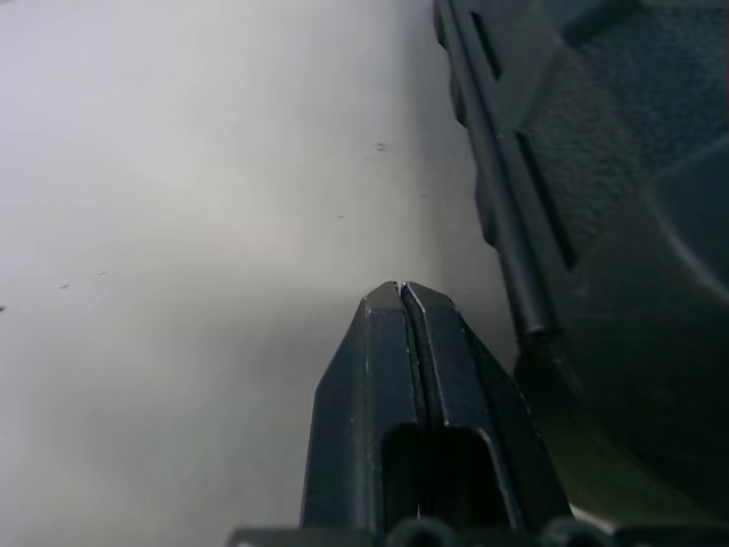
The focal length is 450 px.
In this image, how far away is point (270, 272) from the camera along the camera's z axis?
0.357ft

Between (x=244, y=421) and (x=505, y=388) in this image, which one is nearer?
(x=505, y=388)

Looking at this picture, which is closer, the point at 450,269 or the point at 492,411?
the point at 492,411

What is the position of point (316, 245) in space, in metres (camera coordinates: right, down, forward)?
(-0.012, -0.008, 0.113)

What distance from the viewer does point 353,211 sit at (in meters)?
0.12

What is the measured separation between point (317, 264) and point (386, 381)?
2.08 inches

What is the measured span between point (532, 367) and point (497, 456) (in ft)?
0.06

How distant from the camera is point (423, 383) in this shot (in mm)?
66

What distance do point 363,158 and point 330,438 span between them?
0.09 metres

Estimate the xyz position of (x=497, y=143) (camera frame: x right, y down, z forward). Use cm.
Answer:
(2.6, -2.6, 8.9)

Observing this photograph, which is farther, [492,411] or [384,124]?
[384,124]

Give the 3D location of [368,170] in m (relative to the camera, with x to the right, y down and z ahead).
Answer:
(0.001, -0.030, 0.126)

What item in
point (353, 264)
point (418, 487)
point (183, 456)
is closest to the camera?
point (418, 487)

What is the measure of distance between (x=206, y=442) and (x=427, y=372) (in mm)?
50

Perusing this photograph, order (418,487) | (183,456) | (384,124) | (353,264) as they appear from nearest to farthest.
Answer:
(418,487) < (183,456) < (353,264) < (384,124)

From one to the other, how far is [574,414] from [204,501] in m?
0.07

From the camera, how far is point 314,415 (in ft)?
0.21

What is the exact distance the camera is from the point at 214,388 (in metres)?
0.09

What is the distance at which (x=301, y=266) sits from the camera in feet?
0.36

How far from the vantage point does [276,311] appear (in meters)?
0.10

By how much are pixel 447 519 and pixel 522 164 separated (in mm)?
59

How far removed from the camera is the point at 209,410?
0.09m

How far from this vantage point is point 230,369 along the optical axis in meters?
0.10
